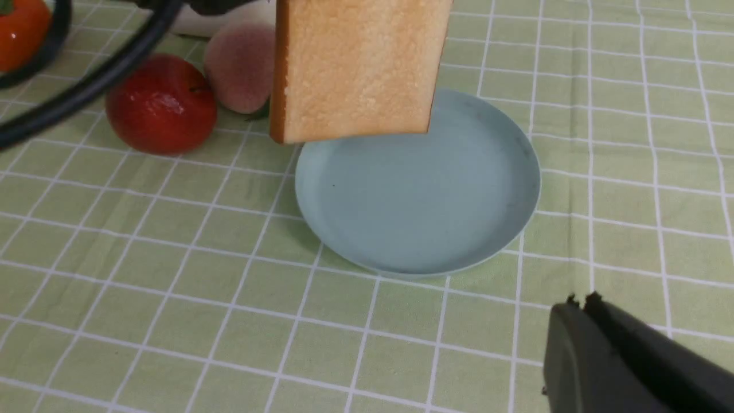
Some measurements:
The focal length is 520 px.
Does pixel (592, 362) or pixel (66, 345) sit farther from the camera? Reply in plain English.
Given pixel (592, 362) and pixel (66, 345), the farther one from the lens is pixel (66, 345).
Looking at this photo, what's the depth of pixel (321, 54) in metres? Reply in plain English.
Pixel (321, 54) is at a depth of 0.265 metres.
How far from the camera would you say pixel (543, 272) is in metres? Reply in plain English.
From where the picture was taken, pixel (543, 272) is about 0.365 metres away.
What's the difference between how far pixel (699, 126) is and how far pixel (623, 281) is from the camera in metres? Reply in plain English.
Pixel (699, 126) is more remote from the camera than pixel (623, 281) by 0.077 metres.
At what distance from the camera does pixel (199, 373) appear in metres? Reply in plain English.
The distance from the camera to pixel (199, 373) is 0.339 metres.
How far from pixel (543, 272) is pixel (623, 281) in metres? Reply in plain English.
Measured point to point, pixel (623, 281) and pixel (543, 272) are 0.053 metres apart.
